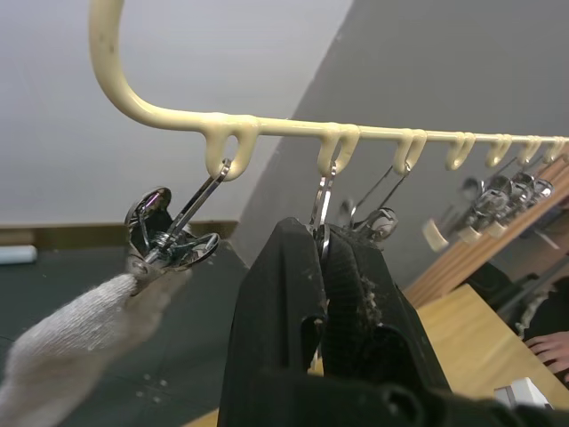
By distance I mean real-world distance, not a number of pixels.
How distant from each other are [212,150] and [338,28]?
93.8 cm

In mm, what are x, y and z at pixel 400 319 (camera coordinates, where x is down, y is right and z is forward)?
(20, 21, 64)

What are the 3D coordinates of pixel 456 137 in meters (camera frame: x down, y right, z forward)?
(-0.036, 0.082, 0.165)

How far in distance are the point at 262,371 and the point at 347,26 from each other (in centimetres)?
94.0

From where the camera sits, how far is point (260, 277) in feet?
0.232

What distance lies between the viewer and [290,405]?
0.046 m

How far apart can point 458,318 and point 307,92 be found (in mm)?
694

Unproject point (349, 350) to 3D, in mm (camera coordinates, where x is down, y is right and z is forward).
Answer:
(26, 13, 66)

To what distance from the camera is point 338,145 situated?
122 millimetres

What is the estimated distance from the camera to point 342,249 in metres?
0.080

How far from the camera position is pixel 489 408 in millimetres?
49

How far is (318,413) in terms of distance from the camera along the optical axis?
4.6cm

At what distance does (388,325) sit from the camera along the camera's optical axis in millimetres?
62

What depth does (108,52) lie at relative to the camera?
0.245 feet

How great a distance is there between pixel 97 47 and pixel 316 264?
0.065m

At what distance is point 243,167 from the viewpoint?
116mm
